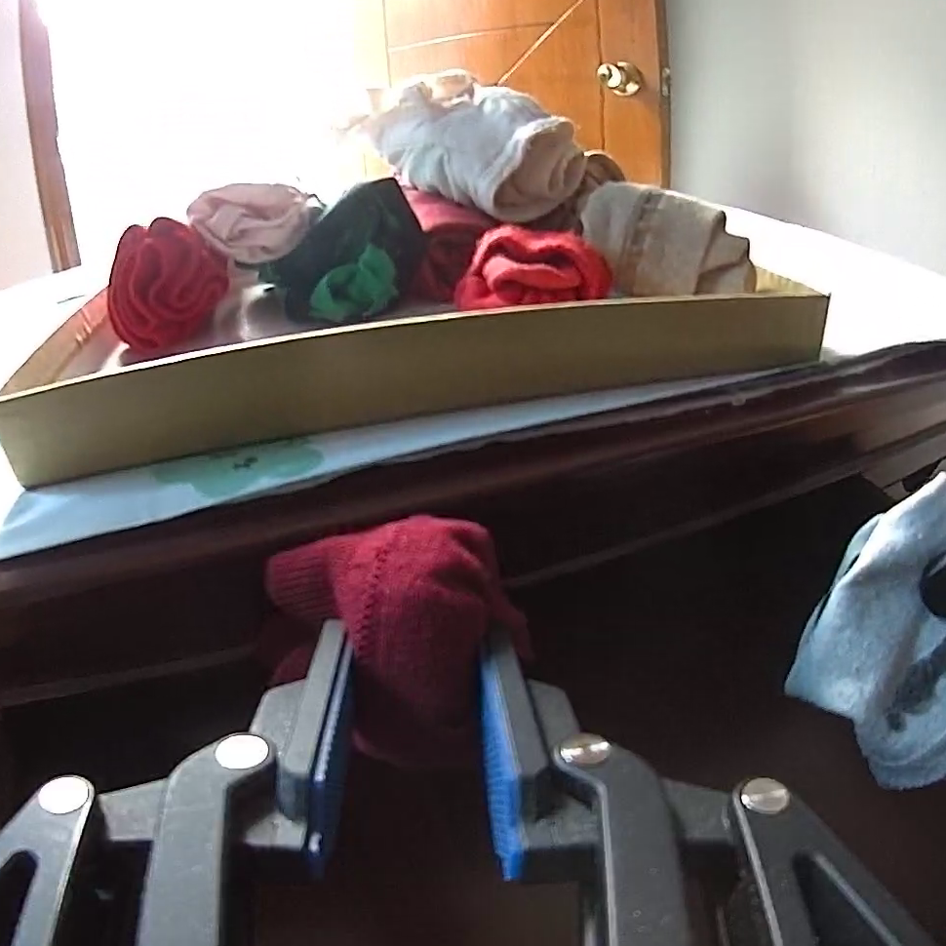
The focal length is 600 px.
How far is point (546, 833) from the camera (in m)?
0.065
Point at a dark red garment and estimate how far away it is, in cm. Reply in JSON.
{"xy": [413, 589], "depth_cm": 10.2}
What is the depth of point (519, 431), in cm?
15.9
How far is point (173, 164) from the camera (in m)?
1.128
